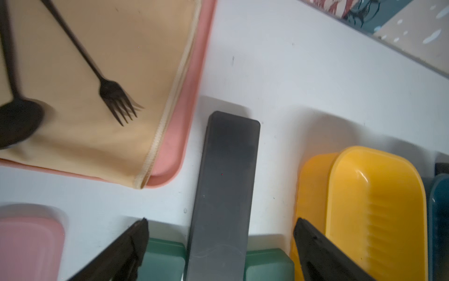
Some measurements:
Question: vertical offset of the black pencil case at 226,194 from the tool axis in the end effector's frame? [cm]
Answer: Down by 5.8 cm

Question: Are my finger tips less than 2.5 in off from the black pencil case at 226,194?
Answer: No

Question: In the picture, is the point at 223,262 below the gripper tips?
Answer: Yes

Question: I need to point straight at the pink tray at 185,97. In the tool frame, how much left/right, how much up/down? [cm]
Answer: Left by 4.9 cm, up by 3.7 cm

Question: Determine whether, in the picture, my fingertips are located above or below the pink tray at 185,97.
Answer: Below

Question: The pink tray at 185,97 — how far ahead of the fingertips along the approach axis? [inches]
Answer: 5.8 in

